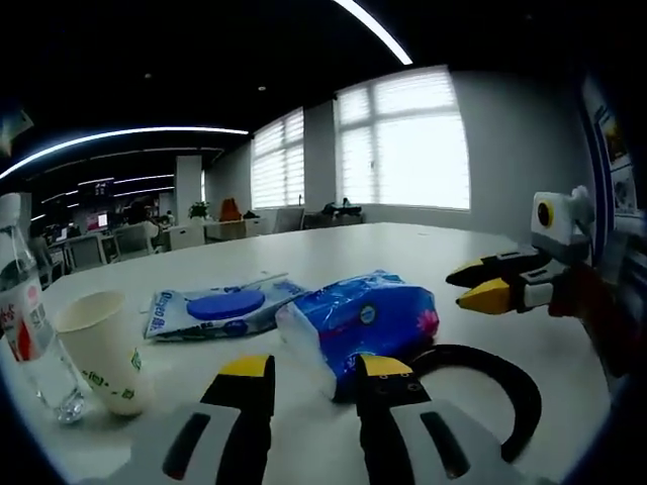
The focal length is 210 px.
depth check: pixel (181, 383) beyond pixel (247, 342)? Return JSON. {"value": false}
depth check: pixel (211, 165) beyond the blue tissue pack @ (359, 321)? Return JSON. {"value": true}
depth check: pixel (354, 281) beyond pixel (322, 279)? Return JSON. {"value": false}
